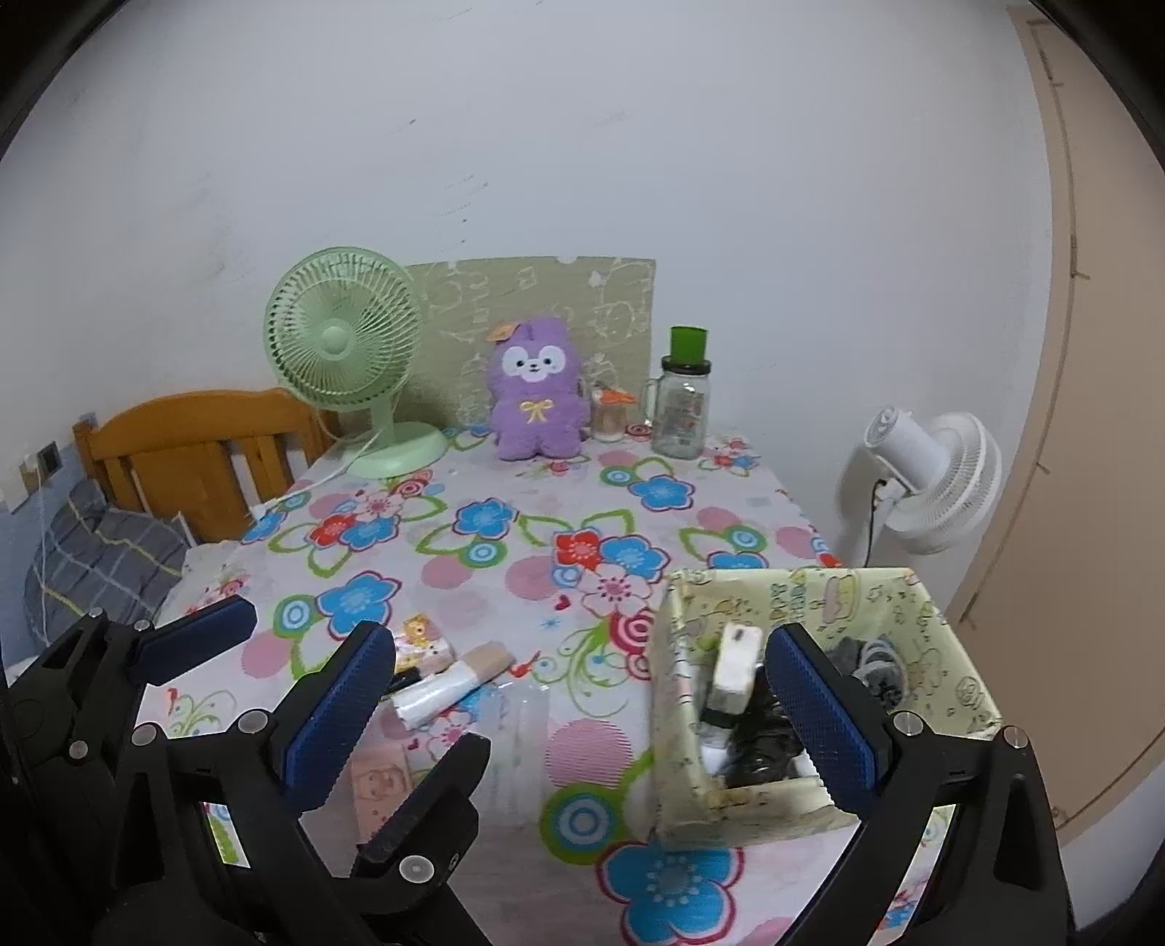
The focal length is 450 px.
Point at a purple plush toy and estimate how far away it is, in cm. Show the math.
Position in the image: (539, 412)
Endpoints: (491, 391), (577, 385)
Size in the image = sqrt((577 - 491)**2 + (391 - 385)**2) = 86 px
Actual size ~ 12.6 cm
Depth = focal length * actual size / size in the image = 450 * 12.6 / 86 = 65.9 cm
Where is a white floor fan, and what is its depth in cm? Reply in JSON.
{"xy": [944, 468], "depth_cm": 59.7}
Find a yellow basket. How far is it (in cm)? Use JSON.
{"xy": [835, 602], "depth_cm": 27.7}
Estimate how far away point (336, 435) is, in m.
0.734
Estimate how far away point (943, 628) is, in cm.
21.6
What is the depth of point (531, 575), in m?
0.424
